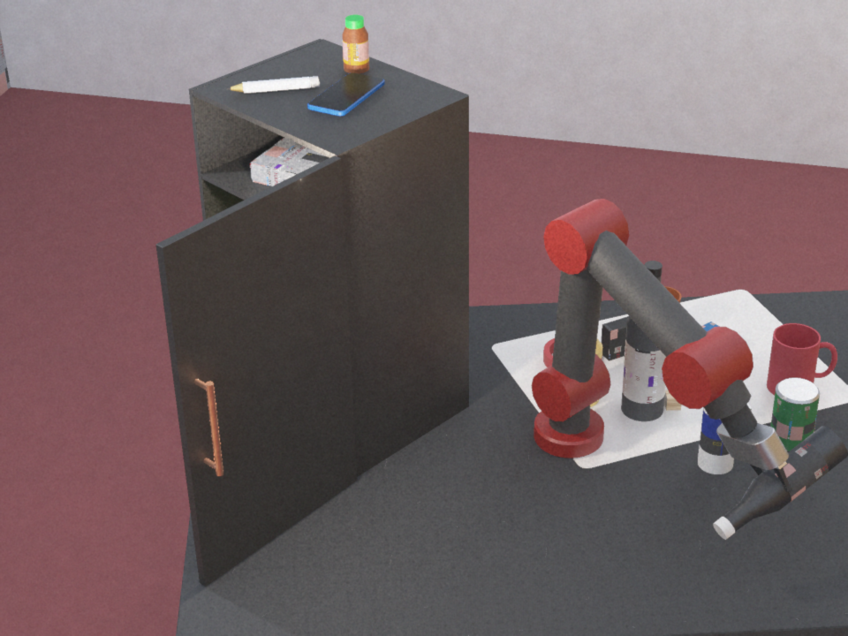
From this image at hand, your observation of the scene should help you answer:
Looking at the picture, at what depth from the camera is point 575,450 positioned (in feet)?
8.445

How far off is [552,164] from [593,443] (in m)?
2.614

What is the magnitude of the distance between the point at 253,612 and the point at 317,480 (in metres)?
0.265

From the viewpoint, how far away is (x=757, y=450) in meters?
2.214

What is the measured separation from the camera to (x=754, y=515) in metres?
2.270

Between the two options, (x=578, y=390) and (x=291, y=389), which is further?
(x=578, y=390)

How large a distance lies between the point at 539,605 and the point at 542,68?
3.116 meters

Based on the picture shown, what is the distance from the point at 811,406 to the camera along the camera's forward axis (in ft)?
8.335

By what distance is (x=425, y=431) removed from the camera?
8.695 feet

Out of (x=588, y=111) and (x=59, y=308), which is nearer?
(x=59, y=308)

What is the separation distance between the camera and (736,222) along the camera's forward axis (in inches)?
186.38

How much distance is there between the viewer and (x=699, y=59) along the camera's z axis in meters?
4.959

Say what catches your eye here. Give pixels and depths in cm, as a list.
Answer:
- phone (345, 94): 238.5 cm
- marker (276, 85): 241.0 cm

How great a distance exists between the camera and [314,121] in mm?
2321

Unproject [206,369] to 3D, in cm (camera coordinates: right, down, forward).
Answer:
(-31.2, 7.4, 215.3)

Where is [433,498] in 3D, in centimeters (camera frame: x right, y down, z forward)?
(1.5, 30.1, 250.4)

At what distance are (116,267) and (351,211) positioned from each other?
7.923 feet

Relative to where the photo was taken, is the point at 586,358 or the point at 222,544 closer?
the point at 222,544
